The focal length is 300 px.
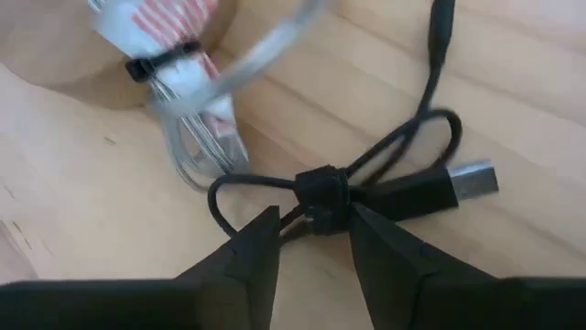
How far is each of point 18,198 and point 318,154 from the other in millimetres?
150

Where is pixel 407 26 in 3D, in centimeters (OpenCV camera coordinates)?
(4.0, -4.7, 10.0)

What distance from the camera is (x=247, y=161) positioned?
0.363ft

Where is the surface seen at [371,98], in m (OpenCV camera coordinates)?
(0.028, -0.023, 0.101)

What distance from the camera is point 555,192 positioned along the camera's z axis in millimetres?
85

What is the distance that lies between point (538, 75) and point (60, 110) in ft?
0.634

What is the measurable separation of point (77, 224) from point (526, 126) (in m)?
0.178

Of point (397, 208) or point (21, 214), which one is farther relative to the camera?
point (21, 214)

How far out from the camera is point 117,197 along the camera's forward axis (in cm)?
12.7

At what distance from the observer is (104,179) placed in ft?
0.427

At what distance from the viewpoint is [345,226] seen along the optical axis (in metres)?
0.097

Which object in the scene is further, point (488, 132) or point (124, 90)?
point (124, 90)

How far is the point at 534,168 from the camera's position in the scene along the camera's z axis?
0.284 feet

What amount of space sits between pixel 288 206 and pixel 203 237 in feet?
0.119

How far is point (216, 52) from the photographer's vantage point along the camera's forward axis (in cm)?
12.0

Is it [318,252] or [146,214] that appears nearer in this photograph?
[318,252]

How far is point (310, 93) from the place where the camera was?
4.23 inches

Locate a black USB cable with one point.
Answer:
[320,192]
